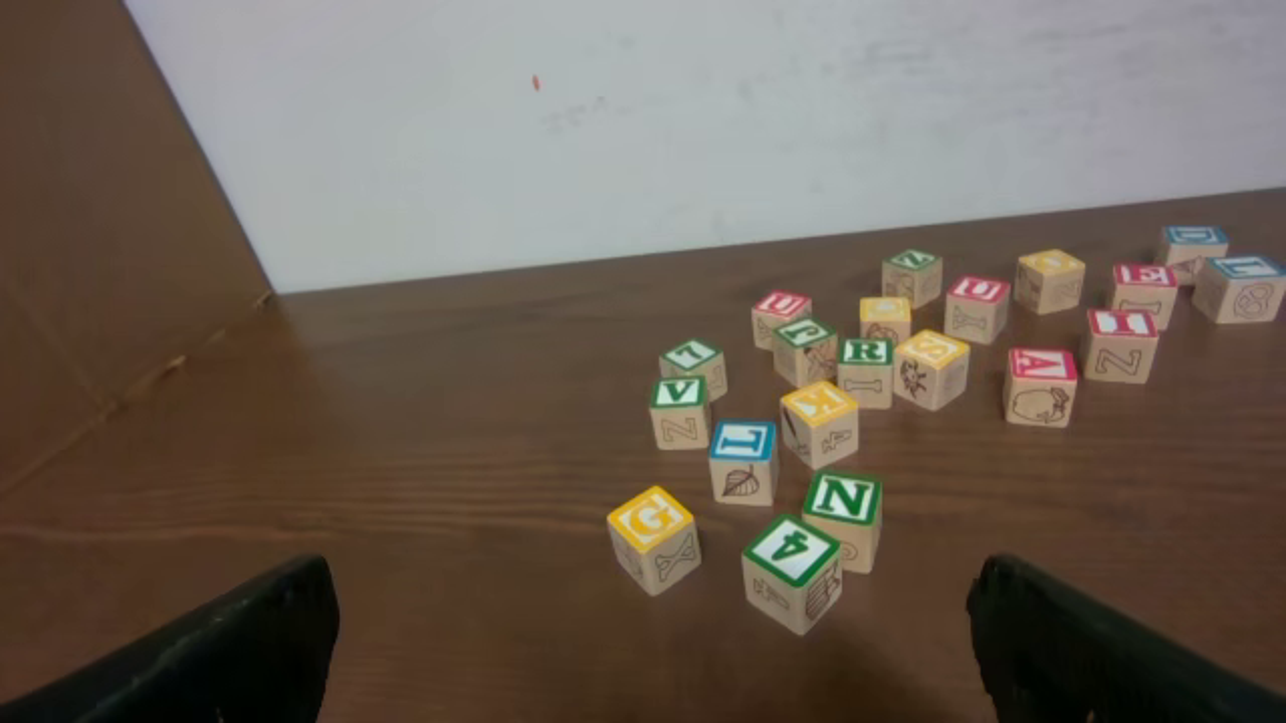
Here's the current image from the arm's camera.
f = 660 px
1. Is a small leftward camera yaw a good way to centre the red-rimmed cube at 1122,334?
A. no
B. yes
A
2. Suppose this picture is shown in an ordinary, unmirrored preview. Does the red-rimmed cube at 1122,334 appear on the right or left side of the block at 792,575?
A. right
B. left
A
